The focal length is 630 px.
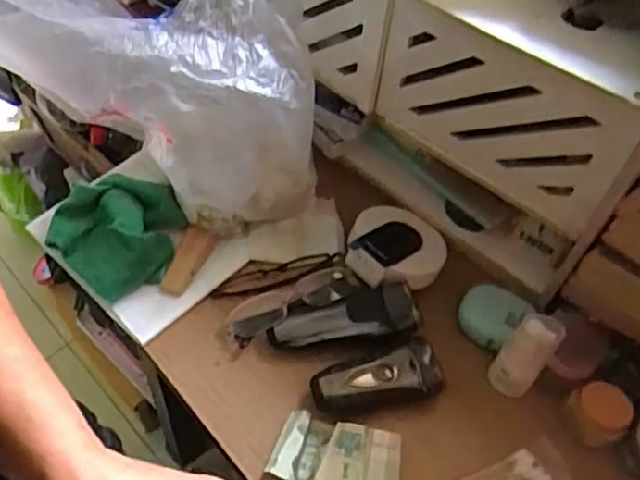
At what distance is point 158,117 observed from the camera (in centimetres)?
54.7

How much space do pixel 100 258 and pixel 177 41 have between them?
0.777ft

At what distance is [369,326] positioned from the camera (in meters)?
0.609

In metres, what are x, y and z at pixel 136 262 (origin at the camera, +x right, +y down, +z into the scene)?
(-0.182, 0.022, 0.609)

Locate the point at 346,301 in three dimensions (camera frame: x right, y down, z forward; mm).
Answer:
(25, 61, 627)

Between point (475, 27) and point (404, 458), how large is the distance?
0.370 metres

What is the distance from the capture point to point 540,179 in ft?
1.809

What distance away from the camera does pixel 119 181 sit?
0.661 m

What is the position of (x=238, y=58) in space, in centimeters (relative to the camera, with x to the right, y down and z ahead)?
(-7.0, -15.7, 52.8)

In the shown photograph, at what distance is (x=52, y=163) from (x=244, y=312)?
2.475 ft

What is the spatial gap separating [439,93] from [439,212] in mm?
151

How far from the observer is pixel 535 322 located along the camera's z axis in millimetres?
536

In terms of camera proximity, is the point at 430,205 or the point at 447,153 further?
the point at 430,205

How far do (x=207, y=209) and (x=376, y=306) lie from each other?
0.646ft

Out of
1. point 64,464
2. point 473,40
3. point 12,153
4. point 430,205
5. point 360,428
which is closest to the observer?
point 64,464

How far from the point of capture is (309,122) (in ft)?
1.880

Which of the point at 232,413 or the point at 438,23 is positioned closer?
the point at 438,23

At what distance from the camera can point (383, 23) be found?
56.4 centimetres

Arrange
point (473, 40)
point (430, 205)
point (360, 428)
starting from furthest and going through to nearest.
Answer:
point (430, 205)
point (360, 428)
point (473, 40)

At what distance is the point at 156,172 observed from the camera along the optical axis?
2.511ft

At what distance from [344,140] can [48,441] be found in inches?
19.23

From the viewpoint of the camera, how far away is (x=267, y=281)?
65.9cm

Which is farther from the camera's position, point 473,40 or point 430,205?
point 430,205
